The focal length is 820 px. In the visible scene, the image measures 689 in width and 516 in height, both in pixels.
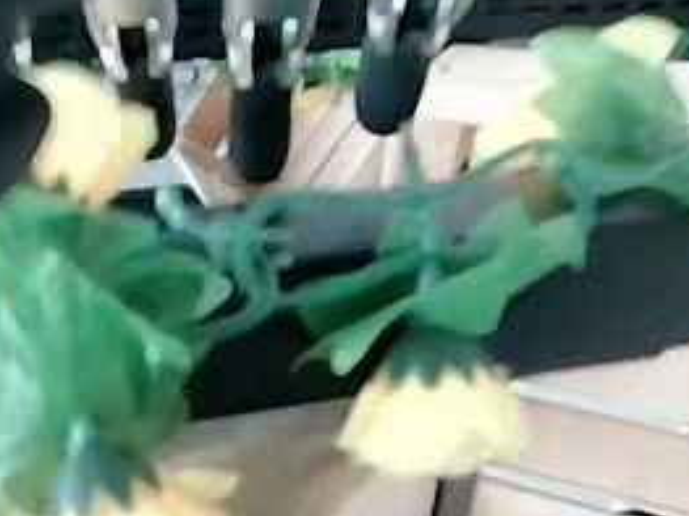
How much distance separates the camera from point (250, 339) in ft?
0.40

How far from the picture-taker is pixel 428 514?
172 mm

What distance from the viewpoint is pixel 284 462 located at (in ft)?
0.42

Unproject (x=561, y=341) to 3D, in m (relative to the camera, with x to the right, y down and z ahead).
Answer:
(0.035, 0.015, 0.152)

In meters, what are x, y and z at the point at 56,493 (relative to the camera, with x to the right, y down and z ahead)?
(-0.033, 0.027, 0.089)

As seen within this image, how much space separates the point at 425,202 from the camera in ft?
0.44

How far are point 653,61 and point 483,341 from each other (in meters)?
0.08

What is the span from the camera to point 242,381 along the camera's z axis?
0.13 metres

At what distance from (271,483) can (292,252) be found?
0.116 feet

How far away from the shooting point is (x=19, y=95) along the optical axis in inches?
2.18

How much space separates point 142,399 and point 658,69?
13.5 centimetres

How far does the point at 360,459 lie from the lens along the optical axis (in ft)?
0.44

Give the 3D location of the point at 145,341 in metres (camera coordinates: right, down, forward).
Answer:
(-0.024, 0.010, 0.098)

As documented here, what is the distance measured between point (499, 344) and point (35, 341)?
81 millimetres

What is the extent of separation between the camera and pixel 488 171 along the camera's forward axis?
0.494 feet

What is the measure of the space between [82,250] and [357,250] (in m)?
0.04

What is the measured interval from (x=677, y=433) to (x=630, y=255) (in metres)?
0.54

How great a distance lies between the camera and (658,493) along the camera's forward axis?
25.99 inches
